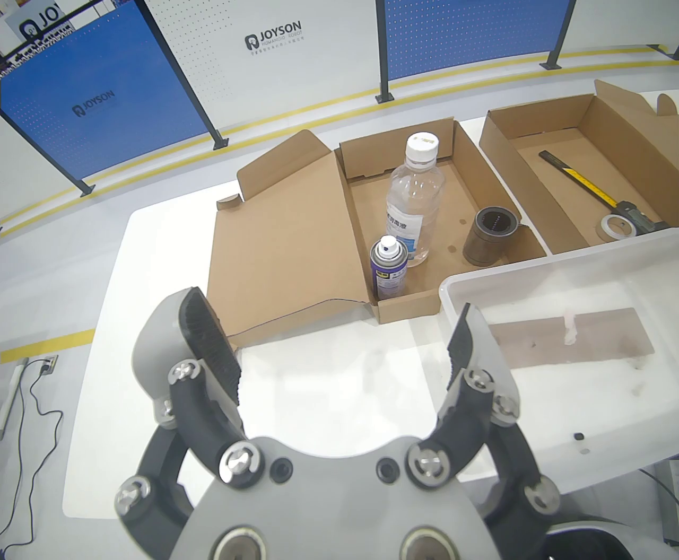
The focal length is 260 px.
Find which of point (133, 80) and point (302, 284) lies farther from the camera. Point (133, 80).
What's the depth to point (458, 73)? 2069 mm.
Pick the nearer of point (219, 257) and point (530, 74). Point (219, 257).
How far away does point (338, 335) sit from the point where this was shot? 360 mm.
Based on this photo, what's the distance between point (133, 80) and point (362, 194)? 2499 mm.
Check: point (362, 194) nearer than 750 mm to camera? Yep.
